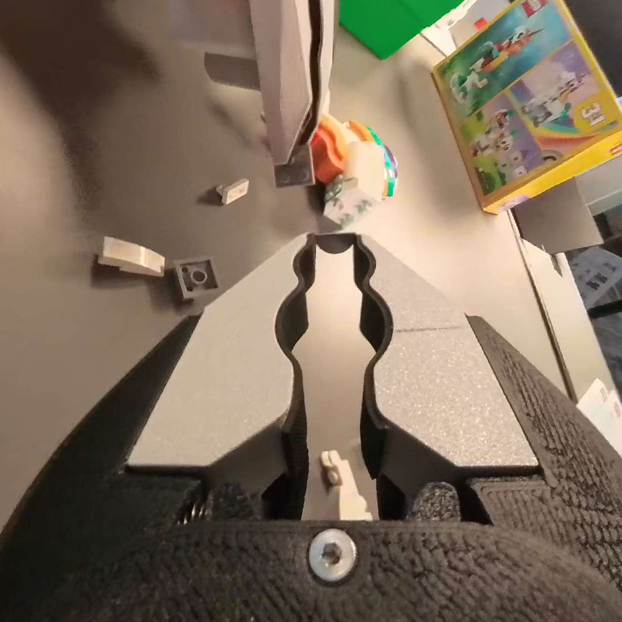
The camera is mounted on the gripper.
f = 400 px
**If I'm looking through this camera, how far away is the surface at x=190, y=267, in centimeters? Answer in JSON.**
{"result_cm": 17}

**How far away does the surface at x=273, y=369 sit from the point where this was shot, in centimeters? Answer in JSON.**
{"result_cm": 8}

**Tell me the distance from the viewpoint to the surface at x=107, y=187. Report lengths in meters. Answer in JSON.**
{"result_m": 0.16}

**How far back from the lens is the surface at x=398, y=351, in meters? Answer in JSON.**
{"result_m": 0.09}

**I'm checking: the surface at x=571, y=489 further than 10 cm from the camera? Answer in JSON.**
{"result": false}

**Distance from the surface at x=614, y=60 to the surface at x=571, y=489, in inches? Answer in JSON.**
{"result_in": 89}

